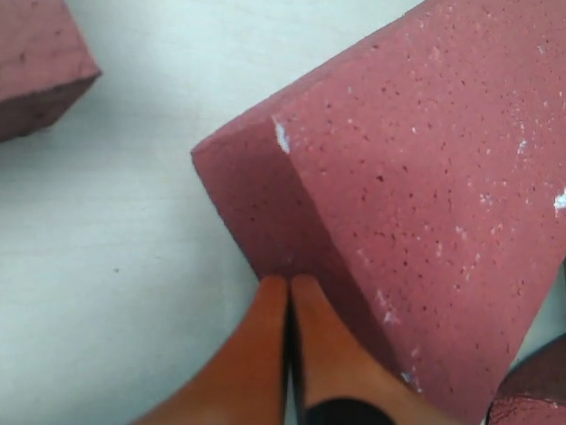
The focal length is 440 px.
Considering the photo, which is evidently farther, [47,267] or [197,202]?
[197,202]

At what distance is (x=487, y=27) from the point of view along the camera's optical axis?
0.524 ft

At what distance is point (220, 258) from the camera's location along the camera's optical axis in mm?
148

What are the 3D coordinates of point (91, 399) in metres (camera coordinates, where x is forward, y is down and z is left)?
(0.123, 0.050, 0.051)

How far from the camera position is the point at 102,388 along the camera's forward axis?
0.410 ft

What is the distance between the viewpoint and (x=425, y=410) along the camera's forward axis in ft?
0.205

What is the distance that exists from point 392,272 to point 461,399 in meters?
0.047

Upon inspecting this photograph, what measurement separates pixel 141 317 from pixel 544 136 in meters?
0.163

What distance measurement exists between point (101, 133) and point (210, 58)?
0.046 metres

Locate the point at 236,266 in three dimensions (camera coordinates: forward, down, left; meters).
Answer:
(0.151, 0.018, 0.016)

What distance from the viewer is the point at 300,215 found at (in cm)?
11.6

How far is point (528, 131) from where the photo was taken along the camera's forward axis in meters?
0.170

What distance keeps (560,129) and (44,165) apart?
0.192m

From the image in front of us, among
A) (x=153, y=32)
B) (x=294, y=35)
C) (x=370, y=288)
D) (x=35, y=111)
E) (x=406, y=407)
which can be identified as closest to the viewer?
(x=406, y=407)

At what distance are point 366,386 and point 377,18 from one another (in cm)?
17.8

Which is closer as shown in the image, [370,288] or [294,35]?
[370,288]

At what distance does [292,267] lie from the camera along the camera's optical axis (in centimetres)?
13.5

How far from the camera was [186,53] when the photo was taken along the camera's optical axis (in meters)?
0.145

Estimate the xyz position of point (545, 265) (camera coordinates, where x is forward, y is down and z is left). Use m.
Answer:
(0.170, 0.020, -0.099)

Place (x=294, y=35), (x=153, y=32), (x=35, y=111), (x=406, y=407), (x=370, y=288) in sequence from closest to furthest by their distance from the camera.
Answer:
(x=406, y=407) < (x=35, y=111) < (x=370, y=288) < (x=153, y=32) < (x=294, y=35)

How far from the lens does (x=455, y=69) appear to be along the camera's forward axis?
0.145m

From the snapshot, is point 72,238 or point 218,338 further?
point 218,338
